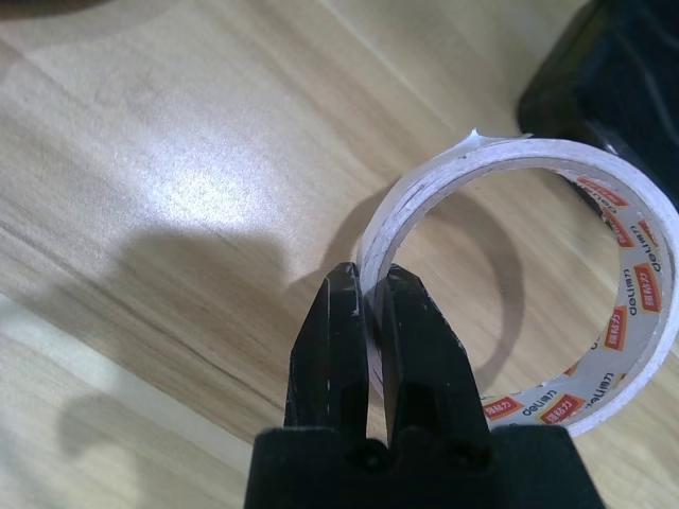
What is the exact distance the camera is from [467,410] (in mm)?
69

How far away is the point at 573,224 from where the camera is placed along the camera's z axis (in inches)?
6.75

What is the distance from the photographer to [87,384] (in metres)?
0.118

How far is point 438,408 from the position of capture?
7.0 cm

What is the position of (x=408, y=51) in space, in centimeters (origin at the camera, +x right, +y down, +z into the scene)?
(2.6, -7.3, 15.1)

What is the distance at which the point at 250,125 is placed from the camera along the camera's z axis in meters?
0.134

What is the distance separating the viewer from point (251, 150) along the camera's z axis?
0.134m

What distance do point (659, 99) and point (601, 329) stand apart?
0.301 feet

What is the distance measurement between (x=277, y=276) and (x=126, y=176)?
0.054m

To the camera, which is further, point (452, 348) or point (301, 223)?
point (301, 223)

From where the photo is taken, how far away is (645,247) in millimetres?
115

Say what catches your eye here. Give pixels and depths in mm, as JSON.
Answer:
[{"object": "cream tape roll", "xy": [552, 276], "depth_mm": 168}]

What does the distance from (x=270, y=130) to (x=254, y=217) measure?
1.13 inches

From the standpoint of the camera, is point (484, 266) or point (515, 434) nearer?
point (515, 434)

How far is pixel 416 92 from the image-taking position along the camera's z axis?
0.496ft

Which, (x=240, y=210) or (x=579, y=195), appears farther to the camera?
(x=579, y=195)

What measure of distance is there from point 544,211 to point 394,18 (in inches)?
3.69

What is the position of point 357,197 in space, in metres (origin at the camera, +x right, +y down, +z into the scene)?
(0.007, -0.019, 0.143)
